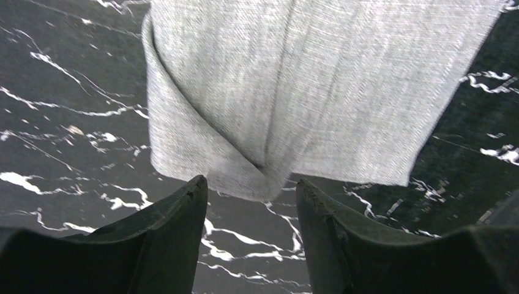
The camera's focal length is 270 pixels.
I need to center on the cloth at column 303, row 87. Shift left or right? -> right
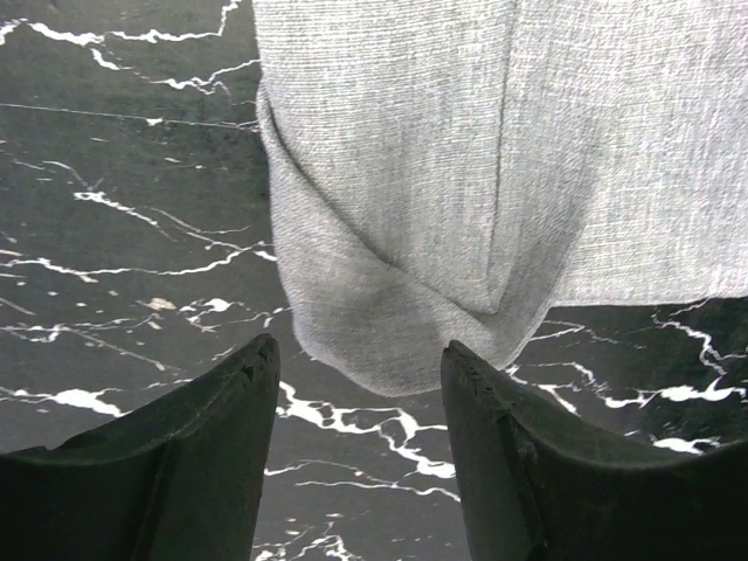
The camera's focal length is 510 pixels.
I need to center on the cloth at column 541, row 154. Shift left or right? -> right
